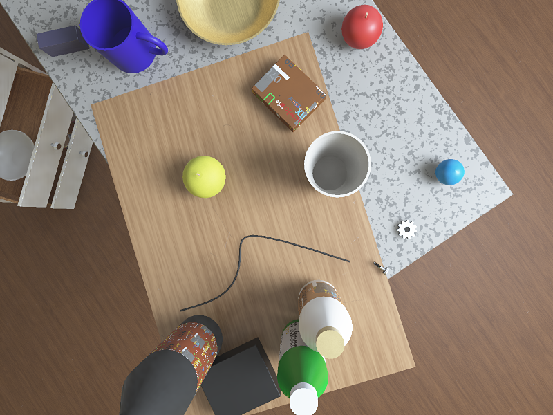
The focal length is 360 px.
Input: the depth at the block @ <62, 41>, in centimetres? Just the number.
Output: 57
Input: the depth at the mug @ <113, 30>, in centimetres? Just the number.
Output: 59
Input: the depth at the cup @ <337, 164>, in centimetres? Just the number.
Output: 58
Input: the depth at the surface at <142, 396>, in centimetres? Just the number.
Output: 36
